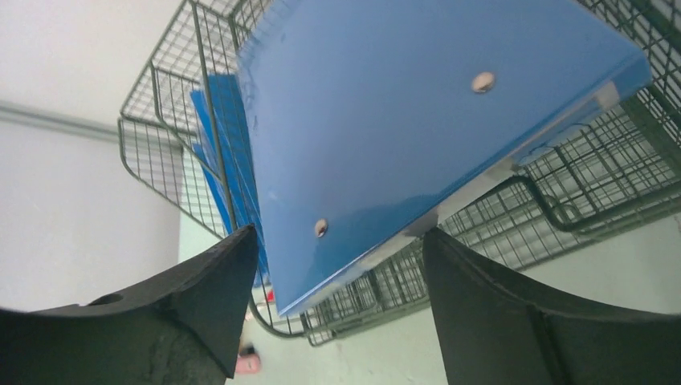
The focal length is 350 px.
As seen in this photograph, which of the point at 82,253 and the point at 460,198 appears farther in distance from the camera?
the point at 82,253

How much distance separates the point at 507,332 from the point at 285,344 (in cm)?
51.6

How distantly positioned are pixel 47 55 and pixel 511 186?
0.675 metres

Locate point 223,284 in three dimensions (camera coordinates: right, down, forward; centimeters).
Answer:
(-3.6, 2.8, 10.4)

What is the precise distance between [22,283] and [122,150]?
51.5 centimetres

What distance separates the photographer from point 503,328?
0.076m

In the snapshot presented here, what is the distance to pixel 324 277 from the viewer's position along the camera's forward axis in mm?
155

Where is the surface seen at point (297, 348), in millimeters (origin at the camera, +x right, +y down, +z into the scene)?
(-68, 233, 515)

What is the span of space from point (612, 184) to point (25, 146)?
96.1 cm

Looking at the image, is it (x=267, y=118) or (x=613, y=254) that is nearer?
(x=267, y=118)

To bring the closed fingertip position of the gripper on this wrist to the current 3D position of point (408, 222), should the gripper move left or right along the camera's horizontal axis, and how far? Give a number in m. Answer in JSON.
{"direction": "right", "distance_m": 0.026}

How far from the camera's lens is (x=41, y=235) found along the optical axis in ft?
2.257

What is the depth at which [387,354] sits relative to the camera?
1.358ft

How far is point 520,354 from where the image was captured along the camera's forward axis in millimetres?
69

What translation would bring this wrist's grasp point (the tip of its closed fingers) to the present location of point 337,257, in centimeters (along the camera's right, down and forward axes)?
(-0.1, 1.2, 0.4)

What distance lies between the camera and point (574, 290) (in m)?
0.300

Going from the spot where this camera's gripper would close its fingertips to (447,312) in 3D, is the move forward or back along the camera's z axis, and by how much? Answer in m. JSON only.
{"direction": "back", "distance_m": 0.034}

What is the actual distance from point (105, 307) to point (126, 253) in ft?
2.863

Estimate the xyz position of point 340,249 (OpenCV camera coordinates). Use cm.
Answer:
(-0.1, 2.5, 15.3)

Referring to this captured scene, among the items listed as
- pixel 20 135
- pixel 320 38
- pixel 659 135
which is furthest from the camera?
pixel 20 135

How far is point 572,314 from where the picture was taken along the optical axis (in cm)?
5.8

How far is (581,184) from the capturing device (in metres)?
0.305

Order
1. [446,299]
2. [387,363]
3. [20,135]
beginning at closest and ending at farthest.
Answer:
[446,299] < [387,363] < [20,135]

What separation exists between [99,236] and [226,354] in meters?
0.828

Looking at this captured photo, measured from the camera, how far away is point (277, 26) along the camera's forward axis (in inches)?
10.73

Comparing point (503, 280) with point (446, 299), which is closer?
point (503, 280)

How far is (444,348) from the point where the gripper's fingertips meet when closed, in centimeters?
6.0
